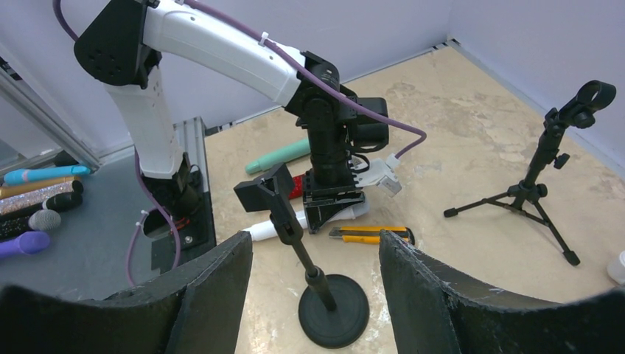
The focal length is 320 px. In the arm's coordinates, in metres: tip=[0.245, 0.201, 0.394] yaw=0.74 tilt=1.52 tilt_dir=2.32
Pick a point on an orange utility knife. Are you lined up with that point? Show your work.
Orange utility knife: pixel (354, 234)
Going straight down, the gripper lands: below the image
Error right in the image ≈ -0.003 m
Error up in the image ≈ 0.213 m
Image right, in the arm's axes = (cos(yaw), sin(yaw)) = (cos(0.74), sin(0.74)) = (0.738, 0.674)
Image up, in the arm's axes = (-sin(yaw), cos(yaw)) = (-0.674, 0.738)
Move = error right × image right + error up × image up = -0.003 × (0.738, 0.674) + 0.213 × (-0.674, 0.738) = (-0.146, 0.155) m
New position = tip + move = (0.245, 0.201) + (-0.146, 0.155) = (0.099, 0.356) m
Length of the move = √((-0.146)² + 0.155²) = 0.213 m
Lined up (within 0.02 m)? 0.213 ≥ 0.02, so no
